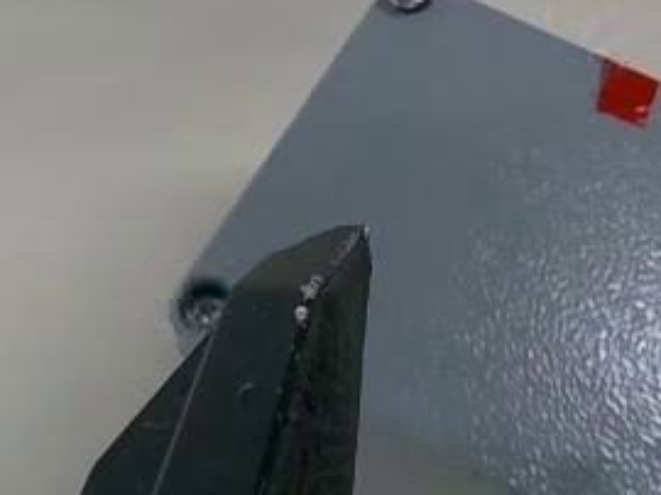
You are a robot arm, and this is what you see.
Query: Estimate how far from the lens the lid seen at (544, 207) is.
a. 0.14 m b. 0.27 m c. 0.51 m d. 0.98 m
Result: a
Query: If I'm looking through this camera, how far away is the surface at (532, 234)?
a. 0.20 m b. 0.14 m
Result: b
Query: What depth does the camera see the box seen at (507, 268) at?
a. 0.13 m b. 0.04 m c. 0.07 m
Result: a
